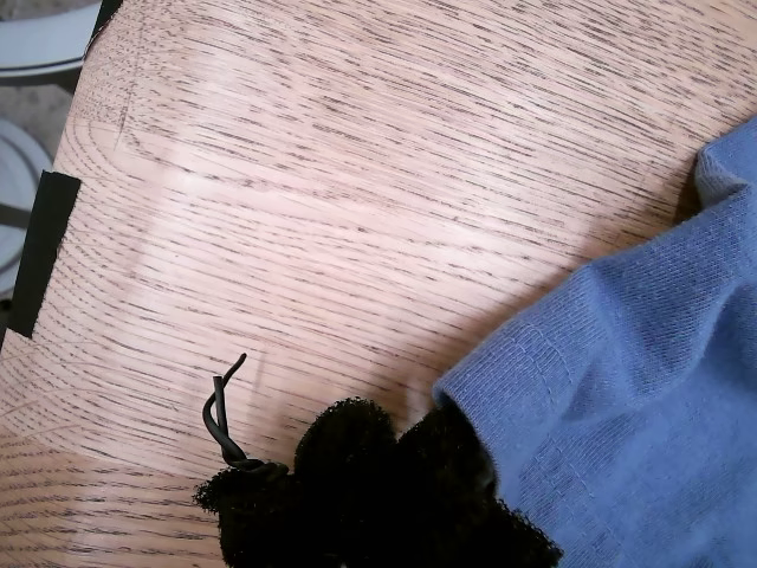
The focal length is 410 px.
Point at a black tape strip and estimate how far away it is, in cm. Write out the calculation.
Location: (43, 247)
Opposite edges: (14, 331), (63, 174)
Size in the image = √((63 − 14)² + (331 − 174)²) = 164 px
Physical size ≈ 3.2 cm
Depth = focal length × physical size / size in the image = 410 × 3.2 / 164 = 8.0 cm
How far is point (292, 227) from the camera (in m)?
0.086
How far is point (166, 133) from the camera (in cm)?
8.2
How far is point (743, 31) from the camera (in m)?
0.100
